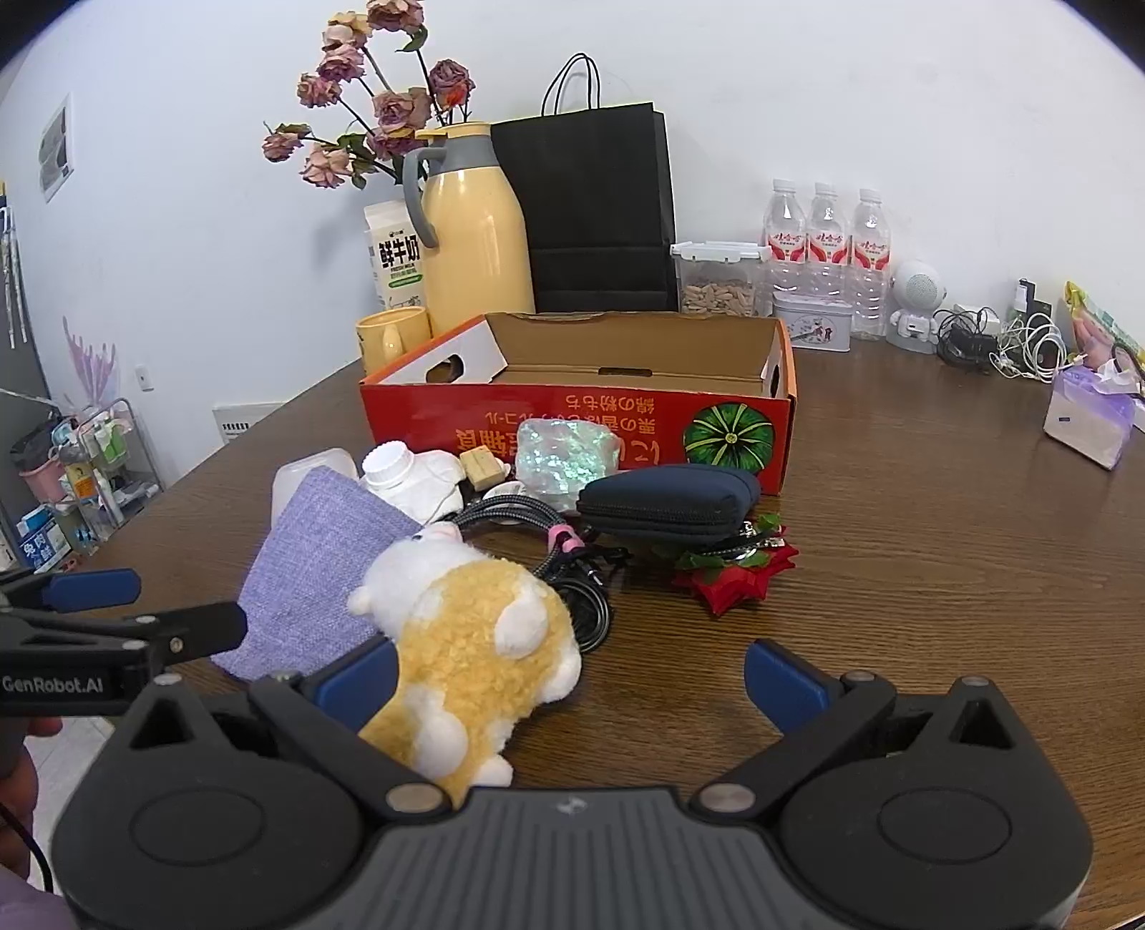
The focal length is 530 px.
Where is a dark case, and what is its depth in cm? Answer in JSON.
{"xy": [693, 505], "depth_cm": 21.5}
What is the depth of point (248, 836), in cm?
4.2
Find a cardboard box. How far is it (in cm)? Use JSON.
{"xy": [653, 405], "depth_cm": 32.8}
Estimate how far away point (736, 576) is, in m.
0.242
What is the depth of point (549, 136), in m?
0.585
